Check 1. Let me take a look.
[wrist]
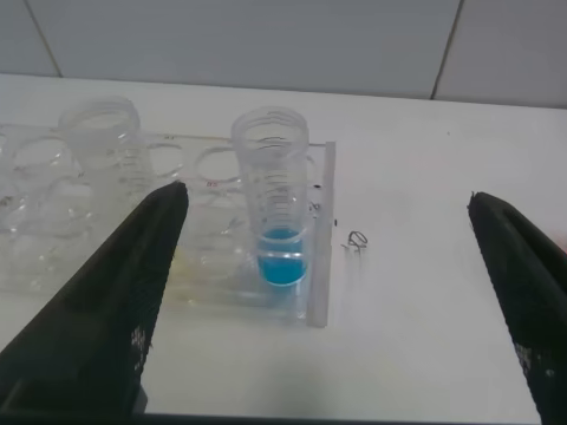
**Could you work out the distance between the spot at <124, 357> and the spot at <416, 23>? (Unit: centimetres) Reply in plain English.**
The distance separating the spot at <124, 357> and the spot at <416, 23> is roughly 36.2 cm.

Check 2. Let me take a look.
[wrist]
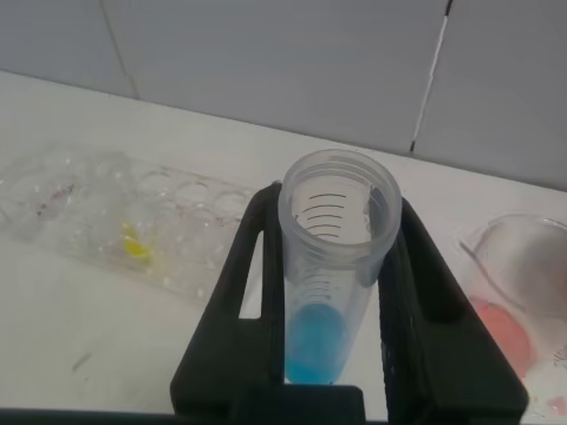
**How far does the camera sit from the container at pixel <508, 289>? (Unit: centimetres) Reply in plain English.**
Looking through the camera, the container at pixel <508, 289> is about 32.9 cm away.

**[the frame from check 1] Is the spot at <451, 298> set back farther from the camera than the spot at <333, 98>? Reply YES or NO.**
NO

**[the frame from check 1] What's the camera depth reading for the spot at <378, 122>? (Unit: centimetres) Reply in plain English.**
The range from the camera to the spot at <378, 122> is 36.6 cm.

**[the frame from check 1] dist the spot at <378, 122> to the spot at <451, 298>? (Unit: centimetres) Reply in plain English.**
The distance from the spot at <378, 122> to the spot at <451, 298> is 19.2 cm.

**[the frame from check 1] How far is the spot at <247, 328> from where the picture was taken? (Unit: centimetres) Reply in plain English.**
Relative to the camera, the spot at <247, 328> sits at a depth of 22.4 cm.

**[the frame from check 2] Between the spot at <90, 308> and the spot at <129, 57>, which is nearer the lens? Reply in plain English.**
Comparing the spot at <129, 57> with the spot at <90, 308>, the nearer to the camera is the spot at <90, 308>.

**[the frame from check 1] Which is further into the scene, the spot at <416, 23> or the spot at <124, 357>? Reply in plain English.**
Between the spot at <416, 23> and the spot at <124, 357>, the object deeper in the scene is the spot at <416, 23>.

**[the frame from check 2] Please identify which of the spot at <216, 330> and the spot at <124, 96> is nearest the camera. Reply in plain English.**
The nearer to the camera, of the spot at <216, 330> and the spot at <124, 96>, is the spot at <216, 330>.

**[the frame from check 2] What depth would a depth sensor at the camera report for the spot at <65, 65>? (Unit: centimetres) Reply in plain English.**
Seen from the camera, the spot at <65, 65> lies at a depth of 57.3 cm.

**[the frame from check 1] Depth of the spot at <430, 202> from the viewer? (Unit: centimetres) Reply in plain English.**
The distance from the camera to the spot at <430, 202> is 29.2 cm.

